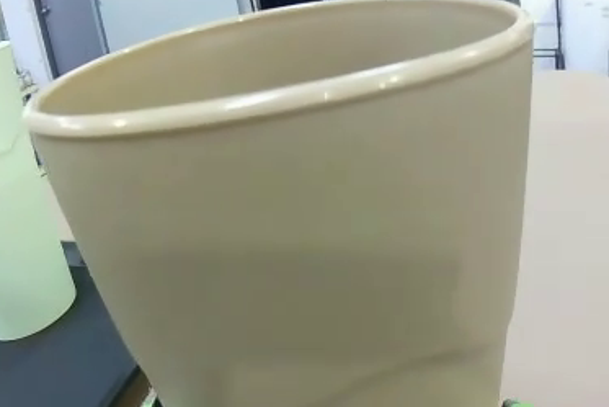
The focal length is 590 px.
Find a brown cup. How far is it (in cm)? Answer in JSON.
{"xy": [289, 183], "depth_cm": 6.2}
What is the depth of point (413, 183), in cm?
6.5
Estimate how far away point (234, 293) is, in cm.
7.0
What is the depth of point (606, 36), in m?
3.21
